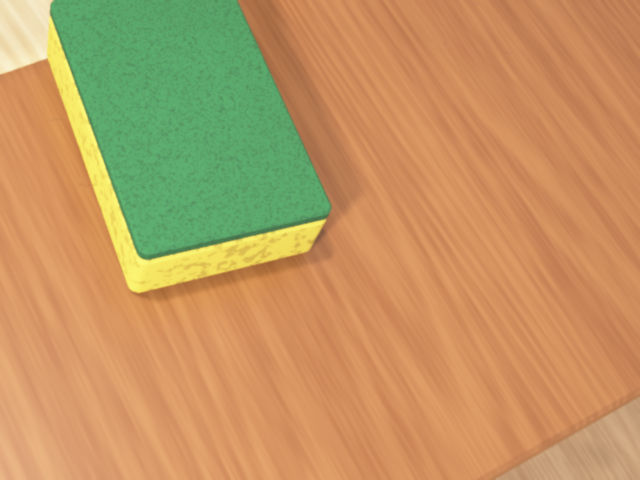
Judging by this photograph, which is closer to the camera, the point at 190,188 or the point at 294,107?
the point at 190,188

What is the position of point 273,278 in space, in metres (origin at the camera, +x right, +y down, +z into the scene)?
(-0.017, 0.014, 0.369)

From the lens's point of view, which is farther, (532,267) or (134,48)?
(532,267)

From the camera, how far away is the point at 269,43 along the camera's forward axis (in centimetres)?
42.6

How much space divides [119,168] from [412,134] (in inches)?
5.44

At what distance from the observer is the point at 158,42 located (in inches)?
14.54

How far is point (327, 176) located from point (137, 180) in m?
0.090

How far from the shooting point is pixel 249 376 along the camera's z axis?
0.347 metres

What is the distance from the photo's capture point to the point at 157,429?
329 millimetres

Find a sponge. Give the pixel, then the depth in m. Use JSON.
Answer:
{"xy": [183, 137], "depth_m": 0.351}

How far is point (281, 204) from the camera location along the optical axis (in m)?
0.349

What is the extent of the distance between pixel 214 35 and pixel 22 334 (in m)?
0.133

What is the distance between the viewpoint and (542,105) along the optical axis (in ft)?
1.484

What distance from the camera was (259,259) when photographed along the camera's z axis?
14.36 inches

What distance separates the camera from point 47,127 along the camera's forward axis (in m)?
0.375

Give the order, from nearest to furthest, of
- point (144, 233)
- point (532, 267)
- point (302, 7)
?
point (144, 233) < point (532, 267) < point (302, 7)

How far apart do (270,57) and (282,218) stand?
104mm

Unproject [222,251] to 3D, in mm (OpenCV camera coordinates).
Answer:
(-34, 4, 346)
